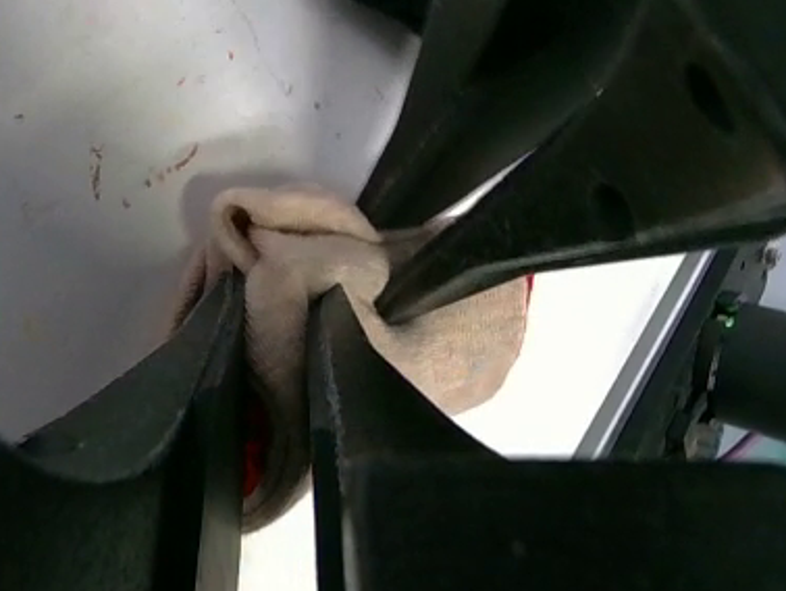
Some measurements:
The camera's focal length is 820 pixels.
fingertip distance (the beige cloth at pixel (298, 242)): 12 millimeters
